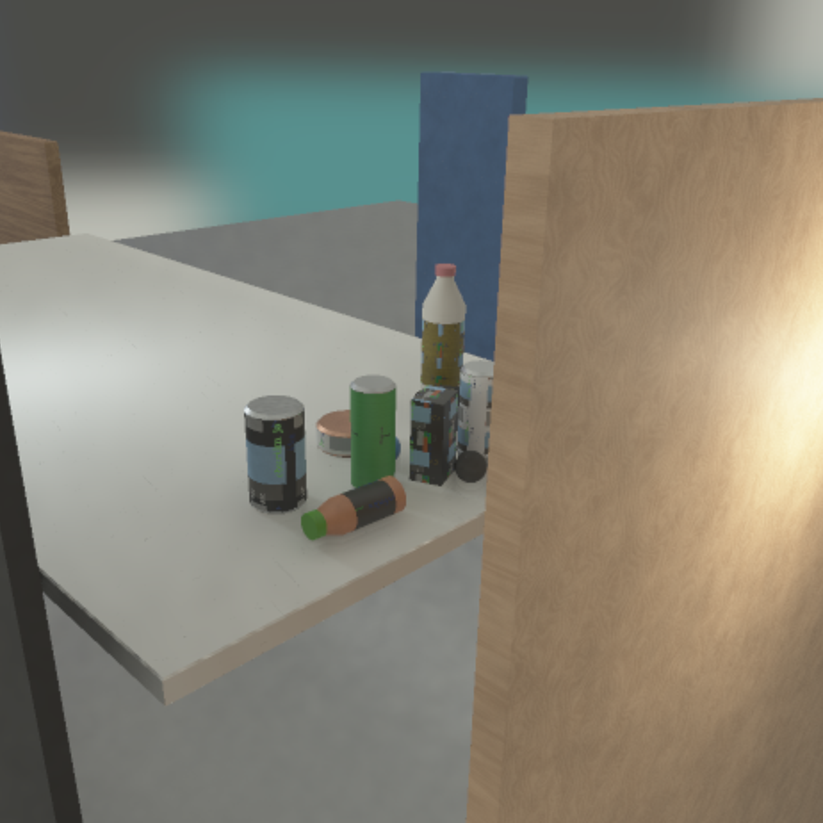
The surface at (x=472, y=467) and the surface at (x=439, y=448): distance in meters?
0.05 m
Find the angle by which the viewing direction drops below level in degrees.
22°
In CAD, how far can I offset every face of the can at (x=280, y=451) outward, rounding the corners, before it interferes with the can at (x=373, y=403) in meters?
0.06 m
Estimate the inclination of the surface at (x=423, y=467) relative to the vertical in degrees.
0°
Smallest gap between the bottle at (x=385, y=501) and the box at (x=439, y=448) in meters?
0.07 m
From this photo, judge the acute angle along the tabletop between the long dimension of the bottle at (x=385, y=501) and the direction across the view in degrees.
41°
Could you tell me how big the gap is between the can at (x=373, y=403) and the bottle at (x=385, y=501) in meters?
0.02 m
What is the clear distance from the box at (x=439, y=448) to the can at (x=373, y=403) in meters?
0.02 m
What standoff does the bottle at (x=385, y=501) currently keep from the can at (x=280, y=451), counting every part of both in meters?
0.05 m
